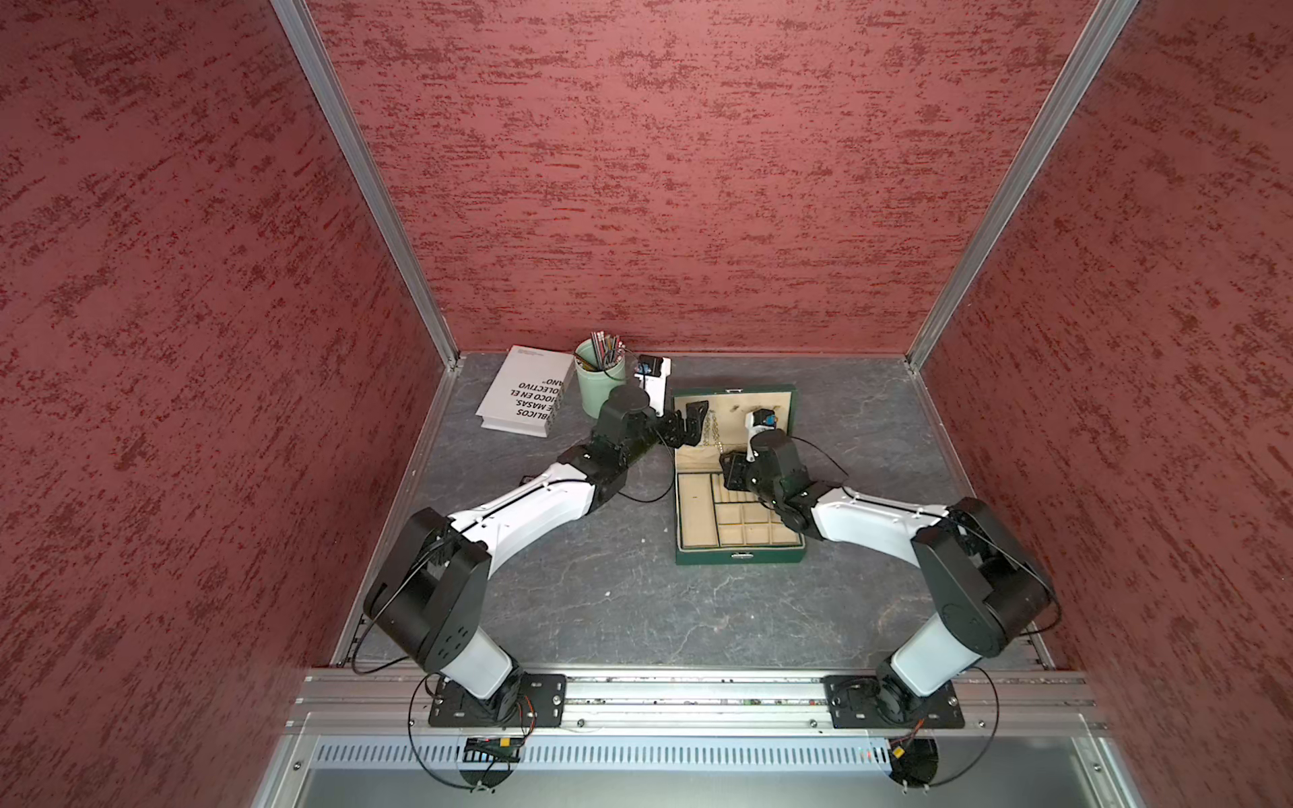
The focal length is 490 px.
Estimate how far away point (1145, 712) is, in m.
0.679
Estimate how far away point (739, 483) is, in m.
0.843
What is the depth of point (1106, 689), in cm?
74.1
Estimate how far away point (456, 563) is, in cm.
44.3
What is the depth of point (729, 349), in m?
1.264
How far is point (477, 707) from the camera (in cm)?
69.0
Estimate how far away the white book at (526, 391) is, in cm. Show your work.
Real span ≈ 16.4 cm
Edge pixels: (494, 379), (558, 403)
Span in the image = √((558 - 494)² + (403 - 379)²) = 68 px
Distance = focal length × real span / span in the image = 490 × 16.4 / 68 = 118.2 cm
